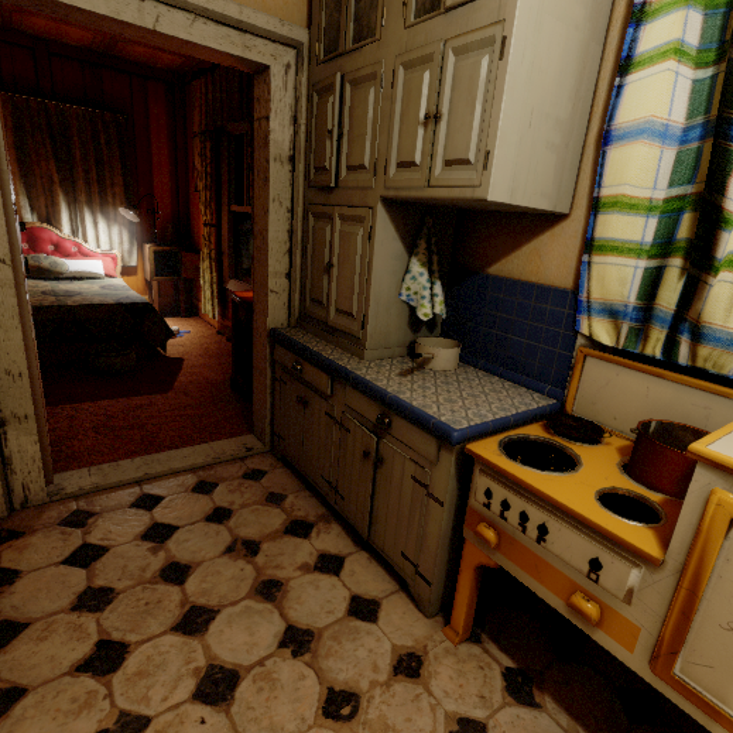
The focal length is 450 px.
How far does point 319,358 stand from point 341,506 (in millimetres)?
722

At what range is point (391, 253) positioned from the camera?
207cm

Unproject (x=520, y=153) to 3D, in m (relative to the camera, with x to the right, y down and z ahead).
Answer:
(0.52, -0.71, 1.49)

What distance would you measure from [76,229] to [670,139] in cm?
605

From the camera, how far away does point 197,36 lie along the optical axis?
2048 millimetres

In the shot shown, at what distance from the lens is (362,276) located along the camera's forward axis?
2096 mm

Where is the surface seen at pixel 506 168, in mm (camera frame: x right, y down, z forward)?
(465, -654, 1474)

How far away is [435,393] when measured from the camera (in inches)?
71.0

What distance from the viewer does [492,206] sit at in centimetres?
175

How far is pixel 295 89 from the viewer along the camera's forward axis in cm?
234

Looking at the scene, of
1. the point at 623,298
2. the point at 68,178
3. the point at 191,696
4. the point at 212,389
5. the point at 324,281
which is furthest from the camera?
the point at 68,178

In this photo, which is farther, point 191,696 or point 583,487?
point 191,696

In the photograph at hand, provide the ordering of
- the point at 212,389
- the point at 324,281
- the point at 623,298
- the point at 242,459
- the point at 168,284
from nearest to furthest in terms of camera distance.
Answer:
the point at 623,298 → the point at 324,281 → the point at 242,459 → the point at 212,389 → the point at 168,284

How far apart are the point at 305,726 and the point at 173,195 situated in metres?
6.14

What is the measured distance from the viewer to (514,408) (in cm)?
171

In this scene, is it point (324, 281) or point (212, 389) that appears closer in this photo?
point (324, 281)

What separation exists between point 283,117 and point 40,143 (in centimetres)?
419

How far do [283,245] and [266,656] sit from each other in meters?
1.94

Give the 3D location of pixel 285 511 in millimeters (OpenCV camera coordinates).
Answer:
(-404, 740, 2323)

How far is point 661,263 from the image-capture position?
4.76 feet

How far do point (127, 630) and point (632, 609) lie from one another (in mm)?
1622

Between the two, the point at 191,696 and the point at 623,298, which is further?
the point at 623,298

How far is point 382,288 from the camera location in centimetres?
210
